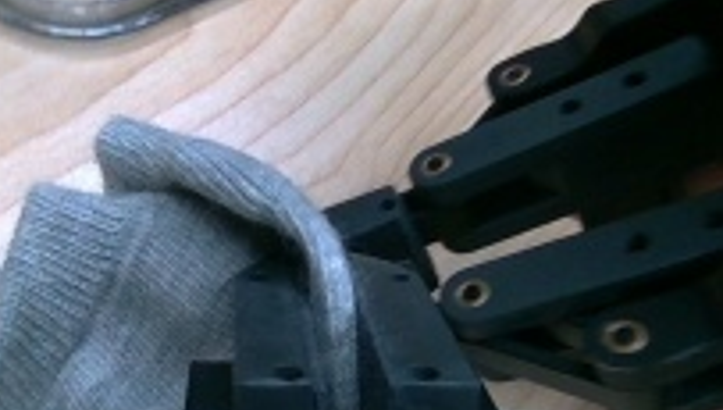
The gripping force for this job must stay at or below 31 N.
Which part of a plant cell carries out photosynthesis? Photosynthesis takes place in the chloroplasts.
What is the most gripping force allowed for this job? The most gripping force allowed is 31 N.
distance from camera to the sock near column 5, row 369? Around 93 mm
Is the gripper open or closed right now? The gripper is closed, with fabric pinched between its jaws.
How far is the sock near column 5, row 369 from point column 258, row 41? Around 134 mm
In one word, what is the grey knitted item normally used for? Wearing
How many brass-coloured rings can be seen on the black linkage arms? Four rings
